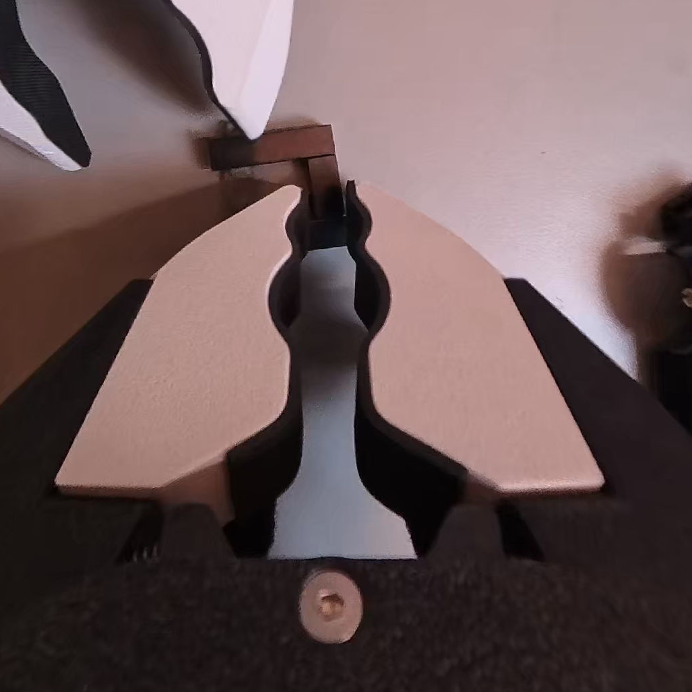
Q: Looking at this photo, what's the depth of pixel x=488, y=438 (centimetres)?
A: 7.3
Q: How far back from the lens is pixel x=687, y=341 (centimetres)?
A: 14.9
Q: i need the depth for pixel x=41, y=199
Give it in centimetres.
A: 13.4
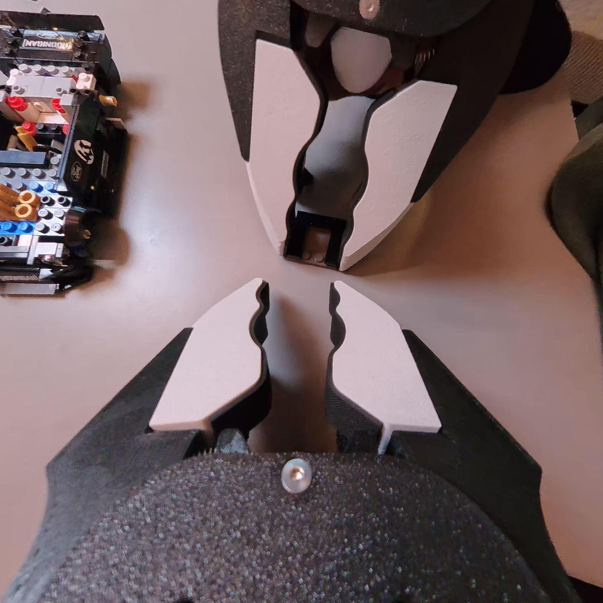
Q: Looking at this photo, what's the depth of pixel x=162, y=396 (centimetres)?
A: 6.7
Q: How far back from the lens is pixel x=344, y=362 (centimetres)?
A: 7.9
Q: i need the depth for pixel x=375, y=261
Give it in centimetres.
A: 16.3
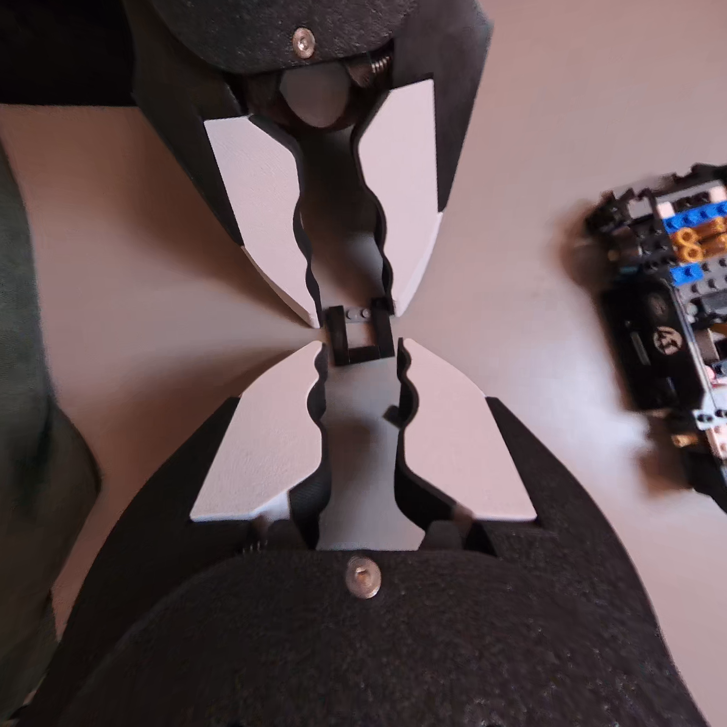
Q: Looking at this photo, what's the depth of pixel x=117, y=394 (centimetres)?
A: 17.1
Q: How far back from the lens is pixel x=2, y=326 (centimetres)?
A: 15.3
Q: i need the depth for pixel x=716, y=341
Give it in centimetres.
A: 15.8
